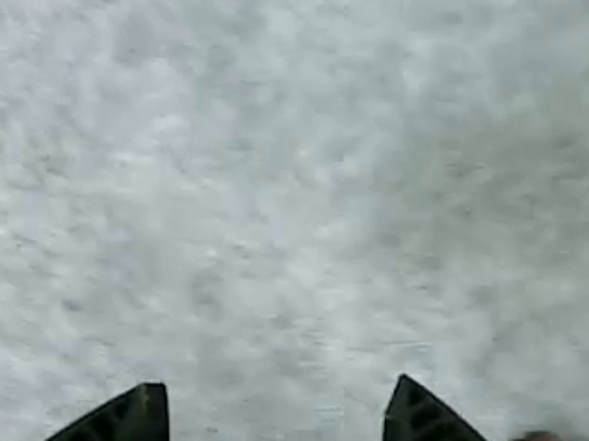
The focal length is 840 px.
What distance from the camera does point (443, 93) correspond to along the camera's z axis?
0.668 feet

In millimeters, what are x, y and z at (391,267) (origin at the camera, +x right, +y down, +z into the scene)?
(25, 12, 221)

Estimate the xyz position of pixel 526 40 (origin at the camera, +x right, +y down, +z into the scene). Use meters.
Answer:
(0.052, -0.040, 0.201)

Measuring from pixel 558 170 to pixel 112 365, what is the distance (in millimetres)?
124

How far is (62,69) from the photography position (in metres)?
0.190

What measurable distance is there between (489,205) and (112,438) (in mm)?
129

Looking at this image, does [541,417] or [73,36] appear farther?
[541,417]

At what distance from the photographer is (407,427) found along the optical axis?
119 mm

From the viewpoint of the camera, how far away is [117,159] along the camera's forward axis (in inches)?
7.89

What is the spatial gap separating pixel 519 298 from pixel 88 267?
0.113 meters

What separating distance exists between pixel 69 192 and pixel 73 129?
0.053 ft

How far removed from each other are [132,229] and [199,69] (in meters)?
0.044

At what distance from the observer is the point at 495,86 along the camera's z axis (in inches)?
8.06

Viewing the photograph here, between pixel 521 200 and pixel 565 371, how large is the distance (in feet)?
0.184

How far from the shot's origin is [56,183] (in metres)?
0.201

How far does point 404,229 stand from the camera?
217 millimetres

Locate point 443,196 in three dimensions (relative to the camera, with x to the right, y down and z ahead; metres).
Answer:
(0.036, -0.006, 0.215)

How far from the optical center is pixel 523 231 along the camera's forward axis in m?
0.222

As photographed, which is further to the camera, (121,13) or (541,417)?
(541,417)

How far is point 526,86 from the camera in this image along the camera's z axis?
0.675 ft

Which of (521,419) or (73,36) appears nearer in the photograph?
(73,36)
